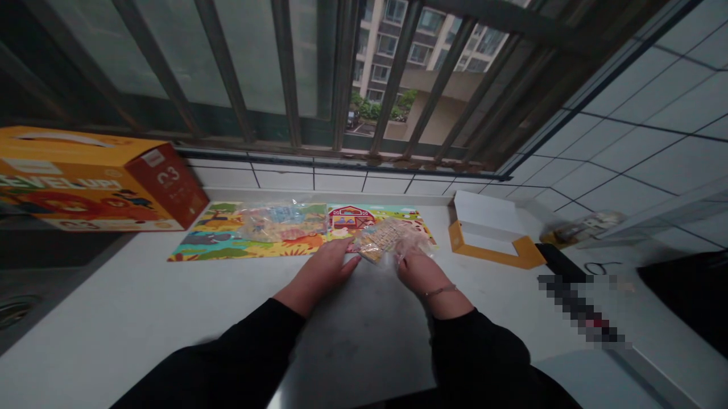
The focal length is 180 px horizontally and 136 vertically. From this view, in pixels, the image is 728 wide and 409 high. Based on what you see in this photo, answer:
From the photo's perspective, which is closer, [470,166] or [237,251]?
[237,251]

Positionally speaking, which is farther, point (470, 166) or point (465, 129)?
point (465, 129)

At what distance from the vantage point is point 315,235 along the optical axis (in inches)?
18.65

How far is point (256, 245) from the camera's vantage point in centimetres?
41.6

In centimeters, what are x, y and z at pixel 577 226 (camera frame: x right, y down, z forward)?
(59.7, 8.1, 52.4)

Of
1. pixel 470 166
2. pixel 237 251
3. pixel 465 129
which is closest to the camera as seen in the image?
pixel 237 251

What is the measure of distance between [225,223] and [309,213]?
20.2 centimetres

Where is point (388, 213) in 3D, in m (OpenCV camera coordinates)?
(0.063, 0.036, 0.600)

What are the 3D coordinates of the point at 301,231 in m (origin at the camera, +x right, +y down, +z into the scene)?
(-0.174, 0.089, 0.464)

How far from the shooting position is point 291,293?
0.968 ft

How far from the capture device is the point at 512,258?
511 mm

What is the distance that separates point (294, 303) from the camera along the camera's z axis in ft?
0.93

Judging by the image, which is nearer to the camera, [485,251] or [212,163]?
[212,163]

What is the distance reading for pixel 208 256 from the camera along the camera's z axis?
378 millimetres

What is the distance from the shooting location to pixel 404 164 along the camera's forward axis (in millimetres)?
524

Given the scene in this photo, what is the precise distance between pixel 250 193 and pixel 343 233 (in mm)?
300

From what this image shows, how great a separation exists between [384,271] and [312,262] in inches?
7.02

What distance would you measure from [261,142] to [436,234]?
1.919 ft

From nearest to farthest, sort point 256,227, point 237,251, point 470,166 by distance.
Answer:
point 237,251 → point 256,227 → point 470,166

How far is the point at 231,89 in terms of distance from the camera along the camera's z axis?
0.34m

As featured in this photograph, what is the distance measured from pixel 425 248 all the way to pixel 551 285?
0.35m

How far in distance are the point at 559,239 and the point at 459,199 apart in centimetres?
32.9

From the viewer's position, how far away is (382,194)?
614mm
